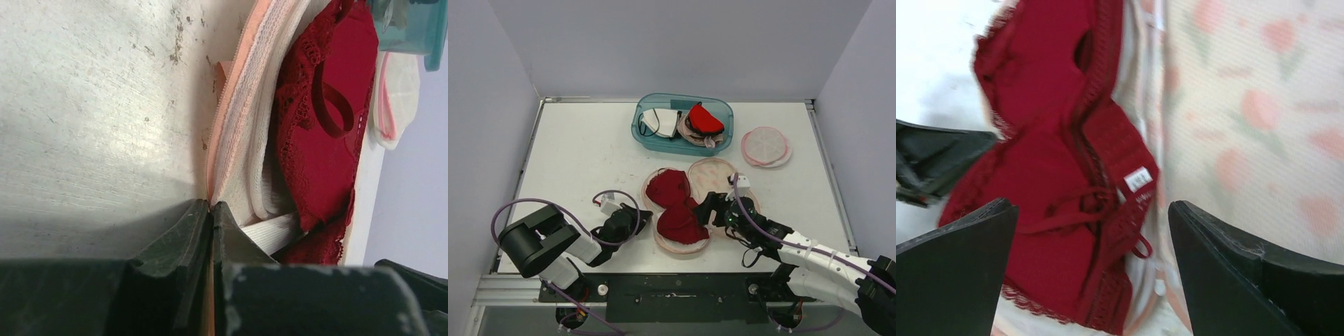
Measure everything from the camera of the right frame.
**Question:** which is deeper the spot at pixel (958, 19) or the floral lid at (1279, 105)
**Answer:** The spot at pixel (958, 19), by depth.

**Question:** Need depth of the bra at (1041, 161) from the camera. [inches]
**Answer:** Around 8.7 inches.

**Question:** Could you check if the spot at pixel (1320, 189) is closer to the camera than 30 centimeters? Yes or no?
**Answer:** yes

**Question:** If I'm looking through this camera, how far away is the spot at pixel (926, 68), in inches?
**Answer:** About 14.5 inches from the camera.

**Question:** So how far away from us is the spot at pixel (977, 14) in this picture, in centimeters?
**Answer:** 34.1 centimeters.

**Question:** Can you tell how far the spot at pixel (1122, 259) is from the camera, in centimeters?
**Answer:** Depth: 21.3 centimeters.

